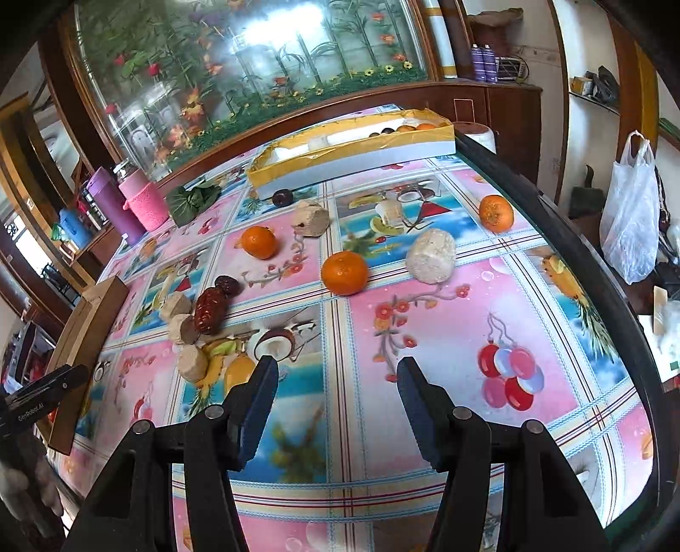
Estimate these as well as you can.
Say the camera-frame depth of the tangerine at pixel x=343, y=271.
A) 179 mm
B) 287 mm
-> A) 179 mm
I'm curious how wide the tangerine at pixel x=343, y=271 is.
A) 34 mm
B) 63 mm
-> A) 34 mm
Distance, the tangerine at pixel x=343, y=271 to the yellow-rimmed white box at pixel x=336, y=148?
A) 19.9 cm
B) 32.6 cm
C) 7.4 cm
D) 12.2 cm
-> A) 19.9 cm
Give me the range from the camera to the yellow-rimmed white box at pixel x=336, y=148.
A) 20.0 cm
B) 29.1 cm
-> B) 29.1 cm
